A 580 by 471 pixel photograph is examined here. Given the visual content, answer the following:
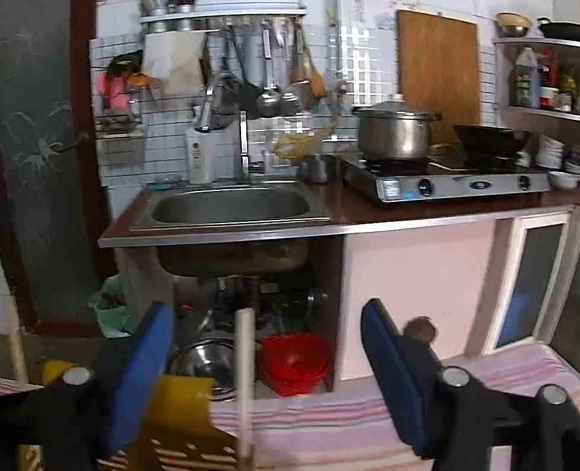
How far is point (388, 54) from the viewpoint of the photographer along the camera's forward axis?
1.32 m

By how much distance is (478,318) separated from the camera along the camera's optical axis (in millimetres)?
1216

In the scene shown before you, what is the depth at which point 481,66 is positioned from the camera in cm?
140.6

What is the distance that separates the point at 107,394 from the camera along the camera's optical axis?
0.08 m

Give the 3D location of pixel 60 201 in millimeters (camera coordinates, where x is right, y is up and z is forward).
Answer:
(-975, 132, 1335)

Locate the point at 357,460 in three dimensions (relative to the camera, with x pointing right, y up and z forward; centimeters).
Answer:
(6.4, -20.5, 28.4)

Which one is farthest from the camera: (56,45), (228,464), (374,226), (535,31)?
(535,31)

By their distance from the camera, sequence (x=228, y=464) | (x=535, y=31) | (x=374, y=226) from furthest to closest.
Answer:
1. (x=535, y=31)
2. (x=374, y=226)
3. (x=228, y=464)

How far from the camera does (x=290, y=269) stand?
103.3 cm

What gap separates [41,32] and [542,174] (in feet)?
6.62

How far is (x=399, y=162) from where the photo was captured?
1102 mm

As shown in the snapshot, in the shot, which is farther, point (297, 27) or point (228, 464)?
point (297, 27)

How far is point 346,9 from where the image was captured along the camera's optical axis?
4.038 ft

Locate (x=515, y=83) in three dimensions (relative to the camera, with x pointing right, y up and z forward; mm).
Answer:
(1064, 672, 1355)

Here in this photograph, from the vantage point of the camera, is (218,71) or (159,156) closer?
(218,71)

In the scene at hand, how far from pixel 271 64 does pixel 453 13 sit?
2.958ft

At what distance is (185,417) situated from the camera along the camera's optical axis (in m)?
0.18

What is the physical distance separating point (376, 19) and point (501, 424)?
1537mm

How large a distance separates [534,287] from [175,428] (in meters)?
1.40

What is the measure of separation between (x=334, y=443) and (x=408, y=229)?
30.31 inches

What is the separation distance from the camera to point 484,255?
1.12m

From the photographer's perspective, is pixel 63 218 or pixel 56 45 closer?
pixel 56 45

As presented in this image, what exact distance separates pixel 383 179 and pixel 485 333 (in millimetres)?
737
